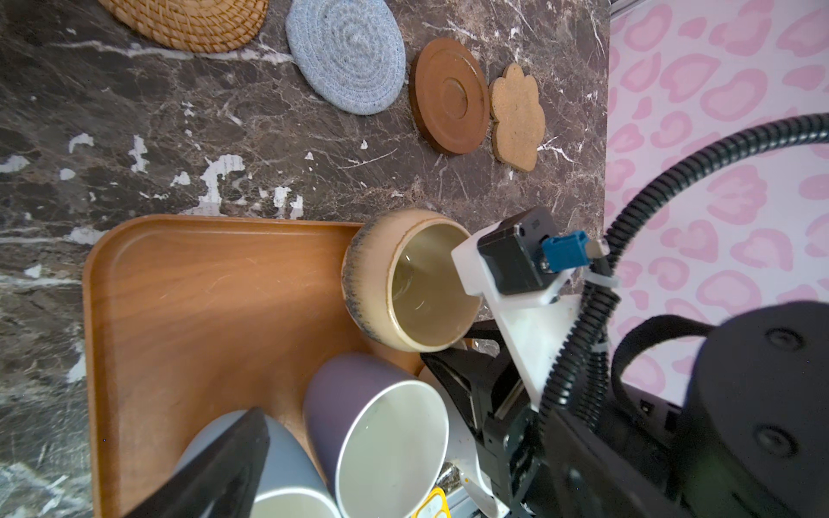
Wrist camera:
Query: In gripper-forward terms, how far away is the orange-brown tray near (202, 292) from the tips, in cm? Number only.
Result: 10.5
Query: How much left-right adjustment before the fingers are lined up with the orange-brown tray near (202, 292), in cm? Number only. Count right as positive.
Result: -13.3
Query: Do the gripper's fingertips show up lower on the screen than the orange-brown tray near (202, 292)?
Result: yes
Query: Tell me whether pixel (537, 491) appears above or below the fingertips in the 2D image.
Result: below
